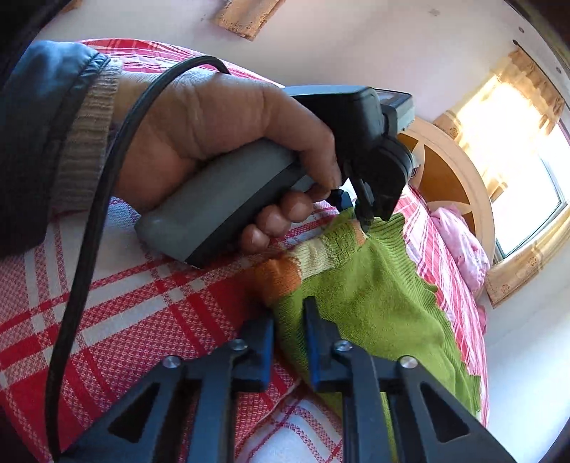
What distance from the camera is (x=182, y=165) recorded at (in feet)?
0.279

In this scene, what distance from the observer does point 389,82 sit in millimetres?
1319

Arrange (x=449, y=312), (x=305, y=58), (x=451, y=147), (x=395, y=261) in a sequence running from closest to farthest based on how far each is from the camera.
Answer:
(x=395, y=261), (x=449, y=312), (x=451, y=147), (x=305, y=58)

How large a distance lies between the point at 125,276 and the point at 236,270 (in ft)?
0.202

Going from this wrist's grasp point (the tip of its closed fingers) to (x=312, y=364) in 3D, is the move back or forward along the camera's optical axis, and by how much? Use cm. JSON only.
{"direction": "back", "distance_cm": 5.4}

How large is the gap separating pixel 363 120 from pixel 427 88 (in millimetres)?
1952

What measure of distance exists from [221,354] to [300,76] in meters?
2.101

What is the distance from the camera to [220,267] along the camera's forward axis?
0.380ft

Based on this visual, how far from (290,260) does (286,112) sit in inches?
3.02

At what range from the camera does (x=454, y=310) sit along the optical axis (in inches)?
16.23

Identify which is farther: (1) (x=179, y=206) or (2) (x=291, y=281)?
(2) (x=291, y=281)

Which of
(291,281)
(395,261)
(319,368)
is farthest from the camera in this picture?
(395,261)

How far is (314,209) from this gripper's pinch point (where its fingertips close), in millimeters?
118

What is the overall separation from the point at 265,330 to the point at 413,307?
5.99 inches

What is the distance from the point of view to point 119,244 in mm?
84

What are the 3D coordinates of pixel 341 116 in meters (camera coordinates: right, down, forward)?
(0.026, -0.062, 0.091)

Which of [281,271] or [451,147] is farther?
[451,147]

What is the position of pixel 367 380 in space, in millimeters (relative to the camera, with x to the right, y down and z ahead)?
(26, 43, 56)

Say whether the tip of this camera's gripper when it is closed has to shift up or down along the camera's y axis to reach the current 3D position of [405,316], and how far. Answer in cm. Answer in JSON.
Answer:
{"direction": "down", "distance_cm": 2.6}

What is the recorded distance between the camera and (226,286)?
0.112 m

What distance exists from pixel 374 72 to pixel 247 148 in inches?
82.15

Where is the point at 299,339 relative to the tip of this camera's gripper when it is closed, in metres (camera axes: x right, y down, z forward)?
(0.005, 0.009, -0.029)

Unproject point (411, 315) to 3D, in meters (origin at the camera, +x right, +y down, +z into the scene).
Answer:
(0.113, 0.064, 0.169)

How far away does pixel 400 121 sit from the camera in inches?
5.17

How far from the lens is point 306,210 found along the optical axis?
4.91 inches

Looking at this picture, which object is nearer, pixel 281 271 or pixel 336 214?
pixel 281 271

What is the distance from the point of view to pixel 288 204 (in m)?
0.118
